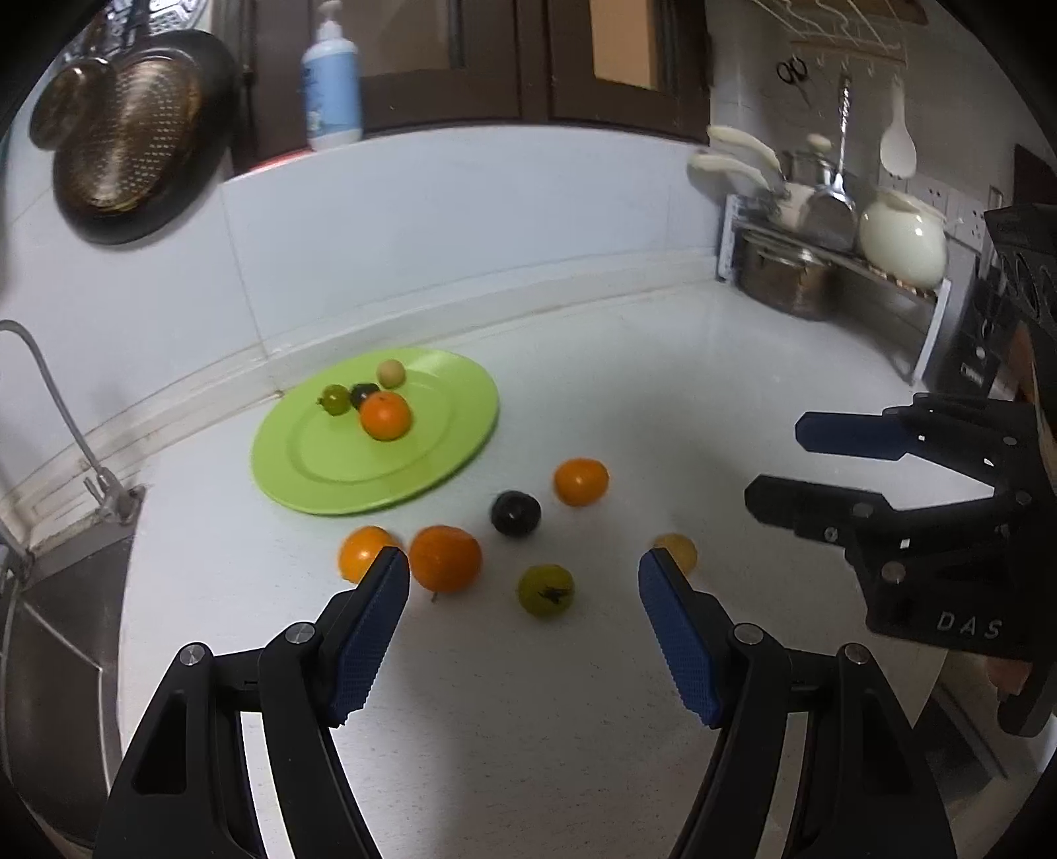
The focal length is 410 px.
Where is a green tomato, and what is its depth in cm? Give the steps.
Location: (545, 589)
Opposite edges: (517, 590), (574, 590)
Apparent span = 574 − 517 = 57 px
Physical span ≈ 2.8 cm
Distance = focal length × physical span / apparent span = 410 × 2.8 / 57 = 20.1 cm
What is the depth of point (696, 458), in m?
0.289
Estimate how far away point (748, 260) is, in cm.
53.8
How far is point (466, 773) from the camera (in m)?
0.139
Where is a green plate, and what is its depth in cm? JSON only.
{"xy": [314, 460], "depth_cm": 29.6}
